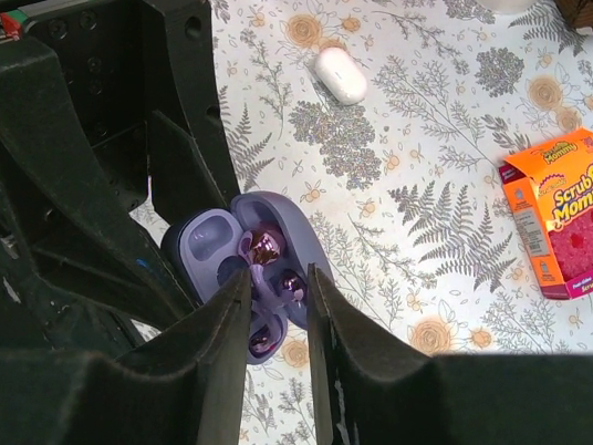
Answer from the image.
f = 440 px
- how much further is pixel column 405, row 32 than pixel column 110, row 64 from the cam
A: 14.1 inches
B: 8.0 inches
- A
- Guess how far pixel column 500, row 252 is from the lens.
A: 52.7 inches
B: 19.0 inches
C: 31.6 inches
D: 87.9 inches
- B
- Work out how far pixel column 6, row 34 is from the camera's viewpoint.
A: 3.0 inches
B: 10.3 inches
C: 4.6 inches
D: 6.9 inches
- C
- For this image, is pixel column 347, row 312 less than 2 inches away from the camera?
A: No
B: Yes
- A
- Give the depth of pixel column 475, row 288 relative to the camera.
A: 18.7 inches
B: 29.8 inches
- A
- Tell me the distance from the viewpoint to pixel column 429, row 116.
A: 19.4 inches
B: 12.0 inches
C: 31.3 inches
- A
- Estimate how far pixel column 475, row 288 lies from pixel column 6, row 34 in the physical scene.
A: 27.2 inches
B: 18.4 inches
C: 12.4 inches
D: 40.2 inches
- B
